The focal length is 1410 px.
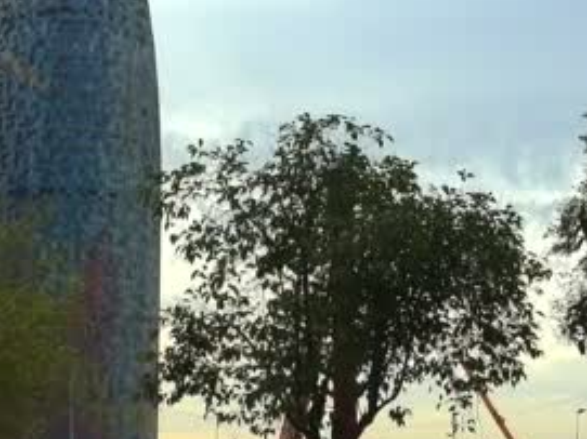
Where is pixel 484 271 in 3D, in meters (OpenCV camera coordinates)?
(2.16, 0.59, 16.05)

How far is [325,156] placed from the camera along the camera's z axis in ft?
55.9

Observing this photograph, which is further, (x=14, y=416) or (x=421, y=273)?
(x=14, y=416)

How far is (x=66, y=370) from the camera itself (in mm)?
29135

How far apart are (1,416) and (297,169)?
1132cm

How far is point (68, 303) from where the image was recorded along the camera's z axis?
97.4ft

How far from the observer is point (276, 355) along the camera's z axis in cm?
1649

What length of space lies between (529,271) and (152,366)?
5235 mm

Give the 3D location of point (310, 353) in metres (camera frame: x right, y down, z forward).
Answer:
(0.20, 1.53, 16.18)

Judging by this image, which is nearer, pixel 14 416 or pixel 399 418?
pixel 399 418

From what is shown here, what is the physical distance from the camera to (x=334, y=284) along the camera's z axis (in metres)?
15.6

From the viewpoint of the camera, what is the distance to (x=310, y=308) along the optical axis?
1591 cm

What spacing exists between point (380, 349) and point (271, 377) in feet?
4.50

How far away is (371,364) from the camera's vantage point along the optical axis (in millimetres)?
16129

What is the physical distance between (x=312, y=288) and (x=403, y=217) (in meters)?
1.47

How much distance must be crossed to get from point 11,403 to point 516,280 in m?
12.6

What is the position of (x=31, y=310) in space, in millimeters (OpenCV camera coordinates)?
(-4850, 1683, 26138)

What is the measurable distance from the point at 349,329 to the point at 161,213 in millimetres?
3453

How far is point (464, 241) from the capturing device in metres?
15.8

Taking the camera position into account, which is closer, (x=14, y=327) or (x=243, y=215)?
(x=243, y=215)

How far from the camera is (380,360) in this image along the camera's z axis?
16.1 meters
